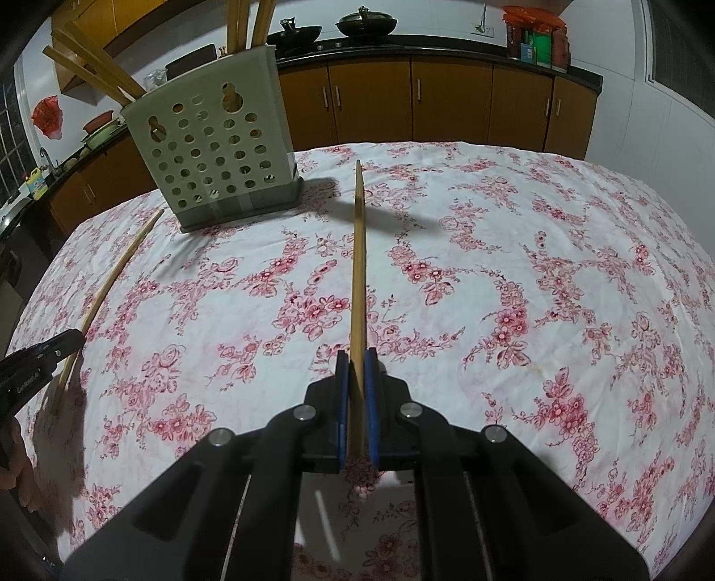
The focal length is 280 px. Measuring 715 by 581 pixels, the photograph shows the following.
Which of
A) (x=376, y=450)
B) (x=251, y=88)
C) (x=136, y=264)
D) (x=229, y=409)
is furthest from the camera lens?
(x=136, y=264)

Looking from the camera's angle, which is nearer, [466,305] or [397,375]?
[397,375]

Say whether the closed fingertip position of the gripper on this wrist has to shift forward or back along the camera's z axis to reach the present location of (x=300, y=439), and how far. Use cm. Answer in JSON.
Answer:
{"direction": "back", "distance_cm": 6.4}

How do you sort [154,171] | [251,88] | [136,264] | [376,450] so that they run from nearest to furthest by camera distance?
[376,450], [251,88], [154,171], [136,264]

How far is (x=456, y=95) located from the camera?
1.019 m

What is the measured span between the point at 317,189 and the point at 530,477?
0.259 metres

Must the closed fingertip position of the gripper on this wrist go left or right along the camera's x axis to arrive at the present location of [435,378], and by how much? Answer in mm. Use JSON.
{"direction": "right", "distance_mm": 37}

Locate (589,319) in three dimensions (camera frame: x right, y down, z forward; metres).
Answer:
(0.150, 0.018, 0.128)

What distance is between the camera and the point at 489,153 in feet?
0.959

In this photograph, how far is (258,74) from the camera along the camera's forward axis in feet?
0.448

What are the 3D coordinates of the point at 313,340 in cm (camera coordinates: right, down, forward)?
(-2.3, 2.6, 14.4)

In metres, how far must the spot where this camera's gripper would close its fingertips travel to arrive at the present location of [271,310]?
0.064

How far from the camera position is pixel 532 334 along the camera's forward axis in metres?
0.130

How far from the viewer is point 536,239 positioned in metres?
0.181

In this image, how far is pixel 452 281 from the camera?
0.161m

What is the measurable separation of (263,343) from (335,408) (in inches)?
3.16

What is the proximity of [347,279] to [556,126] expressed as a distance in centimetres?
170.7

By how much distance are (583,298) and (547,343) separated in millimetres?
56

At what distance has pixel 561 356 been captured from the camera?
0.385ft

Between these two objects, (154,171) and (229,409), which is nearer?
(229,409)

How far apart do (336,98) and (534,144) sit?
3.648 feet

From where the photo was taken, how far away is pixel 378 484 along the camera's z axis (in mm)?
94

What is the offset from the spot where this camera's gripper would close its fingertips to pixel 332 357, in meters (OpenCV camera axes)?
(-0.013, -0.003, 0.007)

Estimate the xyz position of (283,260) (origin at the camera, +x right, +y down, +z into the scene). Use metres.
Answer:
(-0.051, -0.022, 0.187)

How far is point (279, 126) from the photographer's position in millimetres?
176

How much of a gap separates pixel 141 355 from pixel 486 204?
0.298 meters
